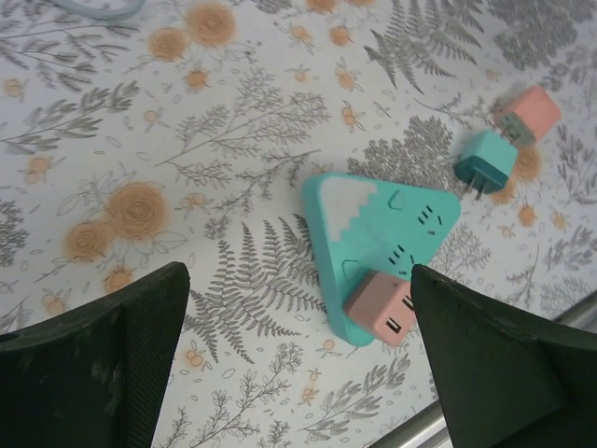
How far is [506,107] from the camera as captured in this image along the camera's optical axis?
360mm

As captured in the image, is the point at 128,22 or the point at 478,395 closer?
the point at 478,395

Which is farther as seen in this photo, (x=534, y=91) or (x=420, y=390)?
(x=534, y=91)

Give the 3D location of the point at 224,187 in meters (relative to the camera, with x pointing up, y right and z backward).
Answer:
(0.031, -0.058, -0.301)

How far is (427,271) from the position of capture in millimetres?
131

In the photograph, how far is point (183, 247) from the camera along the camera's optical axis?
0.288 m

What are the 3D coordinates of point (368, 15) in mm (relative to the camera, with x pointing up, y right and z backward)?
(201, 71, -347)

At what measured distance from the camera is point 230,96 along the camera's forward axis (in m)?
0.310

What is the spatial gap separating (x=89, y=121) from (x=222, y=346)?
20.5cm

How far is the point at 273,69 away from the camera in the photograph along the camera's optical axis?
321mm

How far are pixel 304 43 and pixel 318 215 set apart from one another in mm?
169

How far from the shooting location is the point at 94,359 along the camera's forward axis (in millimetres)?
83

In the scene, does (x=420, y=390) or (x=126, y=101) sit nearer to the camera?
(x=126, y=101)

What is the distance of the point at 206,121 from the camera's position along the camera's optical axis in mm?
304

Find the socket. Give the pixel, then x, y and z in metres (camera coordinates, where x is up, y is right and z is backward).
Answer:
(382, 225), at (0.000, 0.068, -0.285)

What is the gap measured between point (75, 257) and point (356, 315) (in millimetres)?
212

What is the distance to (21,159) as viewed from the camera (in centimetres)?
27.2

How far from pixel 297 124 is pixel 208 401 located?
23.7cm
